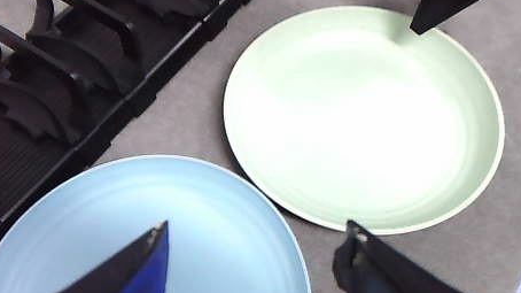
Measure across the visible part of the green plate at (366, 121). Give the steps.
Actual size ≈ 20.2 cm
Edge pixels: (223, 103), (504, 135)
Size in pixels = √((504 − 223)² + (135 − 103)²) = 283 px
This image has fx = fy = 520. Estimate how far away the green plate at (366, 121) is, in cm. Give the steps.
Distance = focal length × actual size / size in pixels = 520 × 20.2 / 283 = 37.1 cm
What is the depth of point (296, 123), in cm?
39.5
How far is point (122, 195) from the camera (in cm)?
35.7
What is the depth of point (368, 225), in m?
0.35
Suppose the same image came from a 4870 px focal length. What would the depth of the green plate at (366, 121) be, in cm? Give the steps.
Distance = focal length × actual size / size in pixels = 4870 × 20.2 / 283 = 347.6 cm
